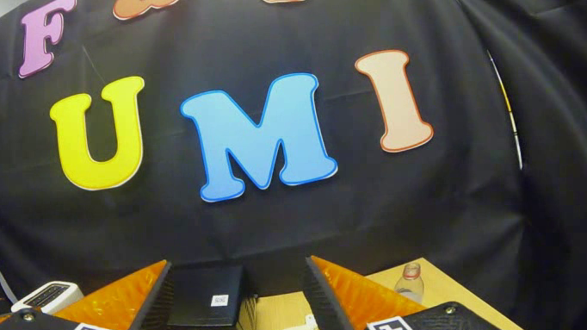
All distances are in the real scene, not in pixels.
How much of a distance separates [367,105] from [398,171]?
0.20 m

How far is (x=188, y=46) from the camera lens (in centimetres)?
56.3

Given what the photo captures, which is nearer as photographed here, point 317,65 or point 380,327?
point 380,327

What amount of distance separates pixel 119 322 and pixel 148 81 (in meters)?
0.63

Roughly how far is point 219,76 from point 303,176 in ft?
1.05

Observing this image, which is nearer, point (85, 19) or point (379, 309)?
point (379, 309)

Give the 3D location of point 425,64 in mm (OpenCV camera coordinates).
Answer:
(374, -291, 635)

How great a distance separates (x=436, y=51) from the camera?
0.63 m

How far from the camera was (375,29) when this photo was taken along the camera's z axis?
61.9 centimetres

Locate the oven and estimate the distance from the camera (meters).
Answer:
[212,315], 0.373 meters

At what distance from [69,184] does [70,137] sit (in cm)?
14.9

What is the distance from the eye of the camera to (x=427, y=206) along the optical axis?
68.2 centimetres

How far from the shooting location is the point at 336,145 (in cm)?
63.0

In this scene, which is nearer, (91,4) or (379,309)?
(379,309)

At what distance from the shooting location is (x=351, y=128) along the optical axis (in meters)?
0.63

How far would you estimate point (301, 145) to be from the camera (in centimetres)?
61.5

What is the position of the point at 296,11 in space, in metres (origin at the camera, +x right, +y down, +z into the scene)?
(0.029, -0.434, 0.596)

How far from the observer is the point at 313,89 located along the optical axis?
0.61m
